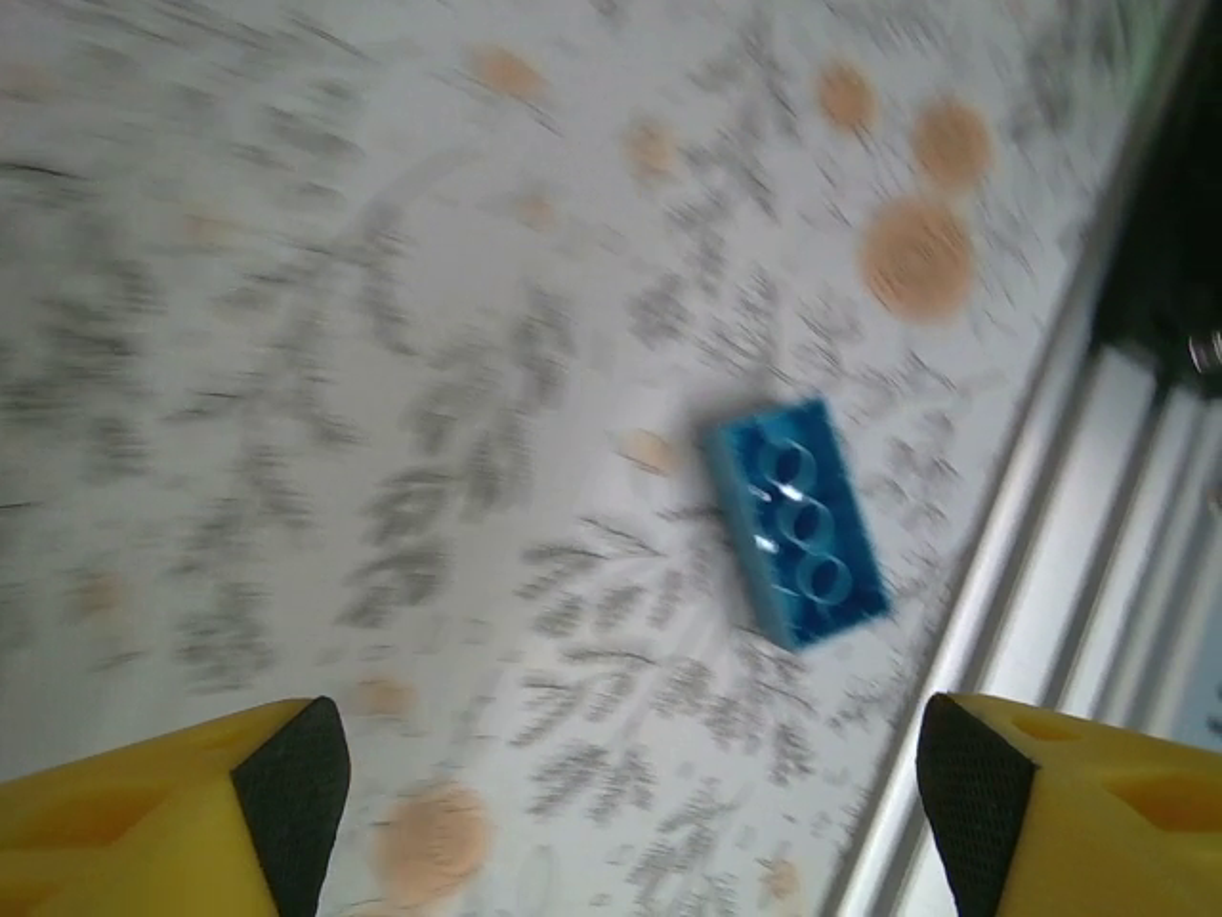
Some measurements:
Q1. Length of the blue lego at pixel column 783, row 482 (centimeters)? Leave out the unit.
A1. 6.2

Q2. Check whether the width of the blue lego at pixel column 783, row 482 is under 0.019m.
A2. No

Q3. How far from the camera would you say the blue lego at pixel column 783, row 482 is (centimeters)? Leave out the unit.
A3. 19.9

